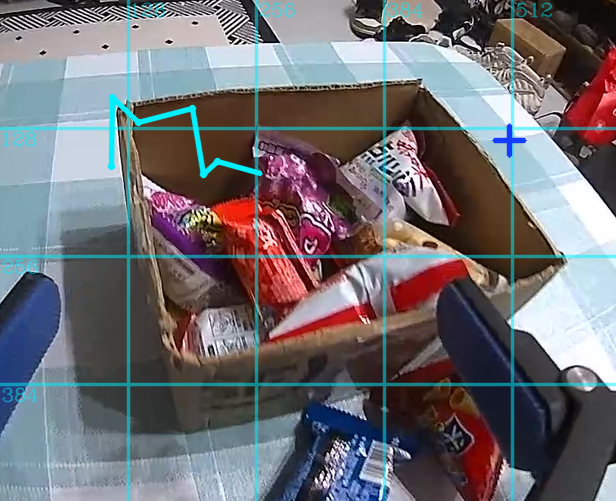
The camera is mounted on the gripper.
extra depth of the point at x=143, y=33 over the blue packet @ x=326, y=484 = 1055mm
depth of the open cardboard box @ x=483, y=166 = 260mm
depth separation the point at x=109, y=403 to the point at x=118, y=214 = 79mm
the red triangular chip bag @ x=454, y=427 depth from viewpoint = 220mm
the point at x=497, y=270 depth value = 263mm
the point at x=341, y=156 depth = 319mm
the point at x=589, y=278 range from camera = 357mm
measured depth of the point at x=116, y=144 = 355mm
